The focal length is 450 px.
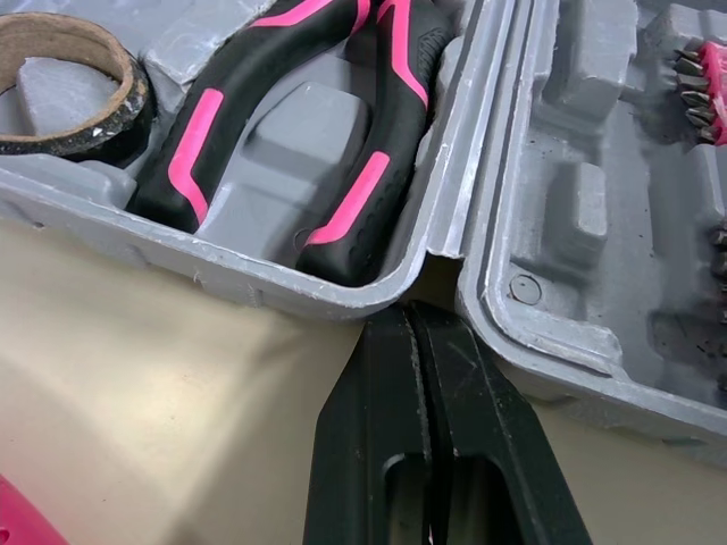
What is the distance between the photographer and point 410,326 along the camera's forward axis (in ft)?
0.275

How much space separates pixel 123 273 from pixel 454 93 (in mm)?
87

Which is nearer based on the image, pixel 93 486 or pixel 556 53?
pixel 93 486

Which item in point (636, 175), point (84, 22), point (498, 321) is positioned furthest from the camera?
point (636, 175)

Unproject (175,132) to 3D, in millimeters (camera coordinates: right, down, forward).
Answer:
(-40, -29, 91)

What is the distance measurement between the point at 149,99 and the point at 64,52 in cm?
2.4

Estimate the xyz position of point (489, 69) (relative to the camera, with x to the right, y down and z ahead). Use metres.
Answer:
(0.031, -0.053, 0.113)

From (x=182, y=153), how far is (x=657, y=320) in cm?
11.0

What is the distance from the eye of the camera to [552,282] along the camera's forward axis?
0.345 feet

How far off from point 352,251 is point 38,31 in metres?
0.090

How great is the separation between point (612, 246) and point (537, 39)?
6.0 centimetres

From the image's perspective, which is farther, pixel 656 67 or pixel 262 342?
pixel 656 67

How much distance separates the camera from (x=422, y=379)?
69 mm

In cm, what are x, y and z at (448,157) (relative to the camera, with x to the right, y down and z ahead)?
(1.7, -2.5, 9.6)

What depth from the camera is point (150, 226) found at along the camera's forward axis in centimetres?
7.8

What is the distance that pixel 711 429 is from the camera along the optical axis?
0.075 meters

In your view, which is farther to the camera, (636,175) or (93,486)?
(636,175)

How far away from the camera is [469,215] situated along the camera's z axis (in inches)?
3.54

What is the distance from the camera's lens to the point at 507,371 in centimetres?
8.0

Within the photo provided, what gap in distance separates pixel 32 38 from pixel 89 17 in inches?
0.69

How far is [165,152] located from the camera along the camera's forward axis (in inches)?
3.47

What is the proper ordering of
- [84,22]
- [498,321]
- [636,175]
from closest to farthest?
1. [498,321]
2. [84,22]
3. [636,175]

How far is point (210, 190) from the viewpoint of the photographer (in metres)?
0.091
